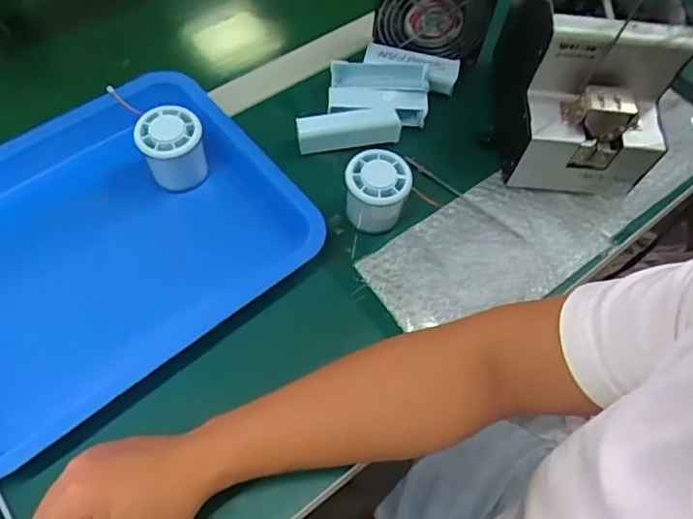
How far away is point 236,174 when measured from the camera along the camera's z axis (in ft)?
1.723

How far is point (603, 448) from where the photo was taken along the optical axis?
30.3cm

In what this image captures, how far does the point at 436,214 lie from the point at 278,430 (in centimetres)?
25.3

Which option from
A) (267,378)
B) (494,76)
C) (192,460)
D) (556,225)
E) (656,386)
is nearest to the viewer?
(656,386)

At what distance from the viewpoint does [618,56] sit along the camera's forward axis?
1.520 ft

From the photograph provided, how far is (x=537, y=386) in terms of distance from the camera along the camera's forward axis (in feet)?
1.227

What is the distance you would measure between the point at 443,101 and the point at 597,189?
0.591ft

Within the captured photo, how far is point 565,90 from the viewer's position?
491 millimetres

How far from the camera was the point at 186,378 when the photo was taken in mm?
440

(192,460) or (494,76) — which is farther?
(494,76)

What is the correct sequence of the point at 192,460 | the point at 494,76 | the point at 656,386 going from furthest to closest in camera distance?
the point at 494,76
the point at 192,460
the point at 656,386

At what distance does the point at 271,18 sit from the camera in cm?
123.6

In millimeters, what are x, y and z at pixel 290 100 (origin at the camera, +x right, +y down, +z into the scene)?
(-57, -164, 571)

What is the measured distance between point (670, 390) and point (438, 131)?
14.09 inches

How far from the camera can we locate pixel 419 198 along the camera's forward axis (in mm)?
505

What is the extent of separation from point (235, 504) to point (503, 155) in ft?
1.319

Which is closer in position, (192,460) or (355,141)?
(192,460)

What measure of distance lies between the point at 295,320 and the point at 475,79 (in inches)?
13.12

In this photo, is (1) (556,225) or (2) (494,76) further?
(2) (494,76)

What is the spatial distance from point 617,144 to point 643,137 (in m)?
0.027

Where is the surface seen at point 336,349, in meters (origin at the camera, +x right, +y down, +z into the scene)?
(-0.009, 0.077, 0.476)

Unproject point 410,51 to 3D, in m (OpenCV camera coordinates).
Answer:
(0.068, -0.218, 0.582)

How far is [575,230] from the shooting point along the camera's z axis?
53.2 centimetres
